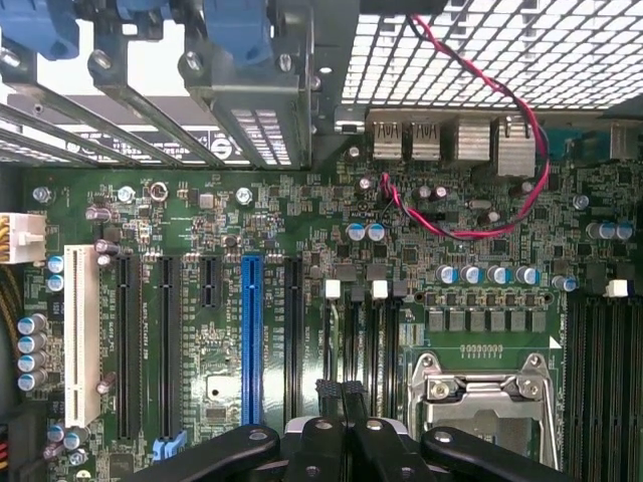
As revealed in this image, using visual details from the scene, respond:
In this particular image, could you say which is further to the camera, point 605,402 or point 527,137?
point 605,402

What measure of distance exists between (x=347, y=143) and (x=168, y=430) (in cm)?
16.8

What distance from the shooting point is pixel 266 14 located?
0.079 m

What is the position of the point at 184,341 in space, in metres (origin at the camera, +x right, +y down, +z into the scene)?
(-0.069, 0.049, 0.200)

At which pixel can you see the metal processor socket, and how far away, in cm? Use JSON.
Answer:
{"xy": [487, 393], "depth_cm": 19.6}

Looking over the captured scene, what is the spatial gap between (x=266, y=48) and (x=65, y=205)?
0.164 meters

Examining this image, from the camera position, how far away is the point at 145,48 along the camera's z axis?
8.9 cm

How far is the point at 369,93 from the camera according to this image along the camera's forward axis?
5.89 inches

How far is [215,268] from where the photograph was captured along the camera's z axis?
0.639 ft

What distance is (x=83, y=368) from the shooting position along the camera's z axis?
0.611 ft

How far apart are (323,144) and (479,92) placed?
0.077 meters

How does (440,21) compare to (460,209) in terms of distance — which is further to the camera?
(460,209)

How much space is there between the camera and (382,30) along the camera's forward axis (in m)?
0.101

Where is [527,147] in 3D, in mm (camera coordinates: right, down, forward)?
(91, -43, 172)

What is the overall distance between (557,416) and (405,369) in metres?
0.084

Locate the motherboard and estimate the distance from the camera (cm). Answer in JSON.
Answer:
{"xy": [302, 215], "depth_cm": 20.0}

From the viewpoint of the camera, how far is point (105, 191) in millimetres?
197

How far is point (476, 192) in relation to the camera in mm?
202

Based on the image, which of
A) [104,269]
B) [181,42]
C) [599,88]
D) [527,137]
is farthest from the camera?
[104,269]
